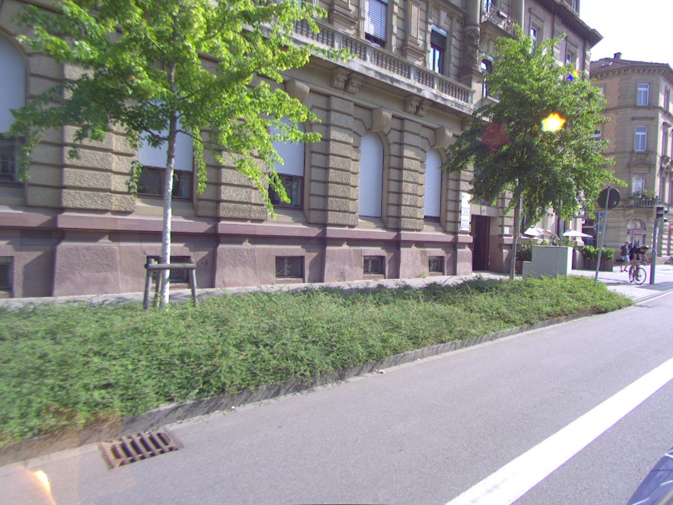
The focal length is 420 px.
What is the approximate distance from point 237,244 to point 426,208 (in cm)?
825

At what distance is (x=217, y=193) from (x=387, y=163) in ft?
21.1

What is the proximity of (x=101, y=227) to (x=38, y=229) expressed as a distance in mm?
1088

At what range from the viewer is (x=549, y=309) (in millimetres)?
8778

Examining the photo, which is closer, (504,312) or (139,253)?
(504,312)

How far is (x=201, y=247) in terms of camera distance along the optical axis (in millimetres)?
10335

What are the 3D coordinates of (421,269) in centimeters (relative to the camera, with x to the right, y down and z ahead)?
(313, 59, 1526)

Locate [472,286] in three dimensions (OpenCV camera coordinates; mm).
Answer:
(3330, 804, 10161)

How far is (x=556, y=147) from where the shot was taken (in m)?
11.7

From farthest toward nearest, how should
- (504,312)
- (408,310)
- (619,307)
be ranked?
1. (619,307)
2. (504,312)
3. (408,310)

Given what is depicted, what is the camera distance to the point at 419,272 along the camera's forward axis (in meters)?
15.1

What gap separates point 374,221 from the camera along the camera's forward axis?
14240mm

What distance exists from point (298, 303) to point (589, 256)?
24.0m

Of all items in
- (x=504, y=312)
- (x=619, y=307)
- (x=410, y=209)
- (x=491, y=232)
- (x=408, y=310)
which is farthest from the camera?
(x=491, y=232)

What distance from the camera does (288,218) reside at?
12078 millimetres

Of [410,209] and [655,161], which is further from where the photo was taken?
[655,161]

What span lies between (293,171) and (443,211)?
715 cm

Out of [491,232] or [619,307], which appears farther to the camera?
[491,232]

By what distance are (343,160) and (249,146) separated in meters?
7.46

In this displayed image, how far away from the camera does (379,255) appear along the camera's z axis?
47.1ft

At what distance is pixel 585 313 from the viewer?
30.7 feet

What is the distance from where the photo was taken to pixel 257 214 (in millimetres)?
11342

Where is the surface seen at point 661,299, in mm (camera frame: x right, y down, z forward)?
(9682, 1339, 12289)
